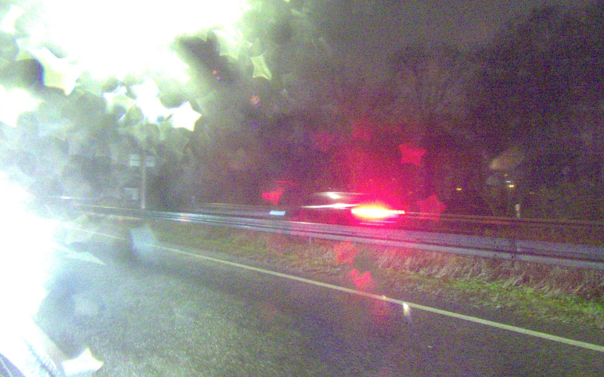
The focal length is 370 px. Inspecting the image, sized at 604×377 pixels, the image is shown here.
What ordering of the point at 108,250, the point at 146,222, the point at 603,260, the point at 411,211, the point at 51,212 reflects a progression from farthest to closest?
the point at 51,212
the point at 146,222
the point at 411,211
the point at 108,250
the point at 603,260

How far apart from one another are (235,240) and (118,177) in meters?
43.8

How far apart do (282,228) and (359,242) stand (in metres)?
1.99

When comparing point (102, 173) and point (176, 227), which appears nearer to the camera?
point (176, 227)

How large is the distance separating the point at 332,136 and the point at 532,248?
2145 centimetres

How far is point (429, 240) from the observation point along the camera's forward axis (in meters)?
6.17

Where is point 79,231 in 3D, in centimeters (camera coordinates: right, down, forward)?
(-788, 149, 1312)

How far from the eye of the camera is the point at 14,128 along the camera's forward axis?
3478 cm

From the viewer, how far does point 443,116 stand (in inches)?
1627

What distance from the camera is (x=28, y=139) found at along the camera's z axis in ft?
116

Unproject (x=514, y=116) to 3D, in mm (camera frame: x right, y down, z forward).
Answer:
(14791, -4903, 25812)

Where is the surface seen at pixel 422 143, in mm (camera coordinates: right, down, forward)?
(13237, -4856, 40671)

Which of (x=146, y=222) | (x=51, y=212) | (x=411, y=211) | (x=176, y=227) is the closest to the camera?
(x=411, y=211)

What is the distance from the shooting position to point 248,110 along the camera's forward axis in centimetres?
4124

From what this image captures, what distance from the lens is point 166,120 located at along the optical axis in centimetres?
5110

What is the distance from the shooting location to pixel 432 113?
41.1 m

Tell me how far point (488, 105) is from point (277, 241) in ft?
80.9

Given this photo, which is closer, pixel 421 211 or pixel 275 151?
pixel 421 211

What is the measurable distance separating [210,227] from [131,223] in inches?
200

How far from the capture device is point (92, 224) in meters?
15.2

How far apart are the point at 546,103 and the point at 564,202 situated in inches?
557

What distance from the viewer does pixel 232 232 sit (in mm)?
10378

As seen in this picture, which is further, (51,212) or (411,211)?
(51,212)
